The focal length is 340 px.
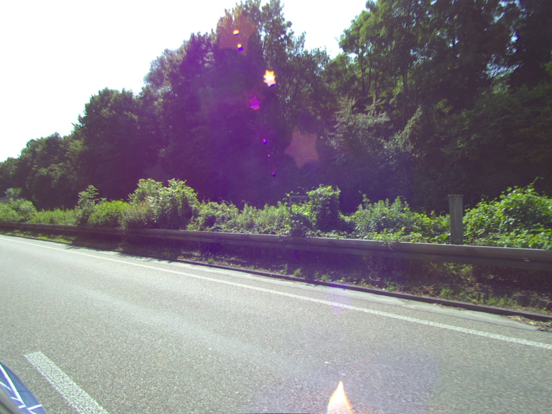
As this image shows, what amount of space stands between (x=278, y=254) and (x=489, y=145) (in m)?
19.0

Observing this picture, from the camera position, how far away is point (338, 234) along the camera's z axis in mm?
7904

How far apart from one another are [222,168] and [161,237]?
2237 cm

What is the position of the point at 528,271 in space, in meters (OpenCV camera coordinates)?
(3.90, 0.97, 5.28)

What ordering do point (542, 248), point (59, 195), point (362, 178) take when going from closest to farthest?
point (542, 248)
point (362, 178)
point (59, 195)

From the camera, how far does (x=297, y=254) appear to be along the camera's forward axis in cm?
822

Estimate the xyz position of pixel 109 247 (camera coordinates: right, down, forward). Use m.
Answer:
(-6.59, 1.55, 13.70)

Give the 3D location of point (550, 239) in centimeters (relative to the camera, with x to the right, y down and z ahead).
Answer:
(409, 47, 508)

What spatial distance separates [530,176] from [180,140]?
3176 cm

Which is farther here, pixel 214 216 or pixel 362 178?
pixel 362 178

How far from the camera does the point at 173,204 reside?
1182 cm

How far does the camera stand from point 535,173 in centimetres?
1848

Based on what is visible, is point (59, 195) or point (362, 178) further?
point (59, 195)

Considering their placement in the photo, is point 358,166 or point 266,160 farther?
point 266,160

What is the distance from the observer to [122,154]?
4847 cm

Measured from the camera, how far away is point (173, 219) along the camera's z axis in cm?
1185

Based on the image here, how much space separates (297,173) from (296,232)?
72.3 ft

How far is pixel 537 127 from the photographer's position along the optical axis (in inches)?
677

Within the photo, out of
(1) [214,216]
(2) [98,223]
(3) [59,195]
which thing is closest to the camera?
(1) [214,216]

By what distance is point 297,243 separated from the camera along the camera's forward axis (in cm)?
787

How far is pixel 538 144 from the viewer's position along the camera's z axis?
17367 millimetres

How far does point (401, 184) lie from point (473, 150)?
16.3 feet

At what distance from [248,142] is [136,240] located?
2458cm
